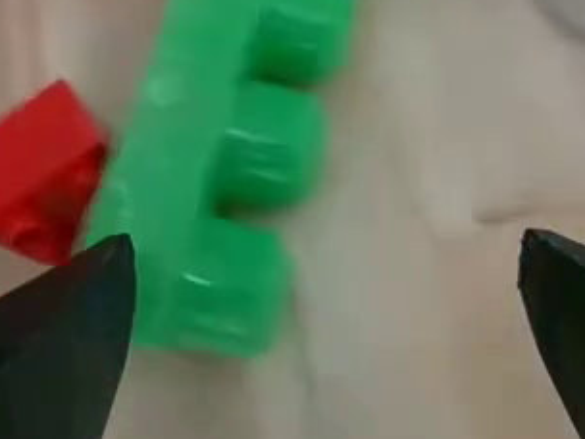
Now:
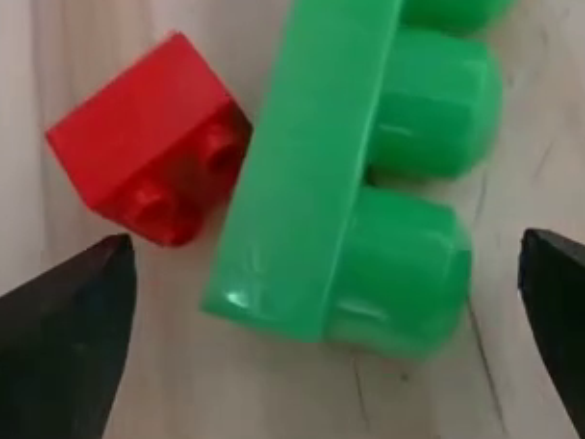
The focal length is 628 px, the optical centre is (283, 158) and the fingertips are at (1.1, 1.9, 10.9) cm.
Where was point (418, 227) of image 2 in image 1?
[251, 251]
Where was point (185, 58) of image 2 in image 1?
[65, 103]
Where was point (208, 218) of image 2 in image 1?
[75, 243]
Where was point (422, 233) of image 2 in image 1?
[253, 257]
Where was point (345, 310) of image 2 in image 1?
[191, 322]
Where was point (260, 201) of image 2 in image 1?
[124, 223]
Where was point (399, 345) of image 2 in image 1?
[235, 353]
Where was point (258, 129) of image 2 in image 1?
[117, 169]
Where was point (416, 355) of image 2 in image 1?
[253, 360]
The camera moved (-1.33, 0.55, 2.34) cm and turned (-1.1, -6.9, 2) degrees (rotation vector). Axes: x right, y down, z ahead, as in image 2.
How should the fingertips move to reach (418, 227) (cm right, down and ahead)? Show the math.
In image 1: (251, 251)
Lens distortion: small
Corrected for the turn = (251, 251) rotated by (1.1, 6.9, -2) degrees = (330, 239)
Disparity in x = 330 - 418 = -88 px
Pixels from centre = 330 - 283 = 47 px
Depth = (focal length · move right - pixels from centre · move ahead) / disparity = (628 · (-1.33) - 47 · 2.34) / (-88) = (-835.24 - 109.98) / (-88) = -945.22 / (-88) = 10.7 cm
Right of the camera = (x - centre x) · depth / focal length = (418 - 283) · 10.7 / 628 = 2.3 cm
Down from the camera = (y - centre y) · depth / focal length = (227 - 158) · 10.7 / 628 = 1.2 cm
Offset = (right, down, depth) - fingertips = (2.3, 1.2, 10.7) - (1.1, 1.9, 10.9) = (1.2, -0.7, -0.2) cm
Between the fingers? yes
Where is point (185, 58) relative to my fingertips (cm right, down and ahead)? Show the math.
In image 1: (65, 103)
Lens distortion: small
Corrected for the turn = (65, 103) rotated by (1.1, 6.9, -2) degrees = (145, 99)
Disparity in y = 99 - 58 = 41 px
Pixels from centre = 99 - 158 = -59 px
Depth = (focal length · move down - pixels from centre · move ahead) / disparity = (628 · 0.55 - (-59) · 2.34) / 41 = (345.4 - (-138.06)) / 41 = 483.46 / 41 = 11.8 cm
Right of the camera = (x - centre x) · depth / focal length = (185 - 283) · 11.8 / 628 = -1.8 cm
Down from the camera = (y - centre y) · depth / focal length = (58 - 158) · 11.8 / 628 = -1.9 cm
Offset = (right, down, depth) - fingertips = (-1.8, -1.9, 11.8) - (1.1, 1.9, 10.9) = (-2.9, -3.8, 0.9) cm
Between the fingers? no
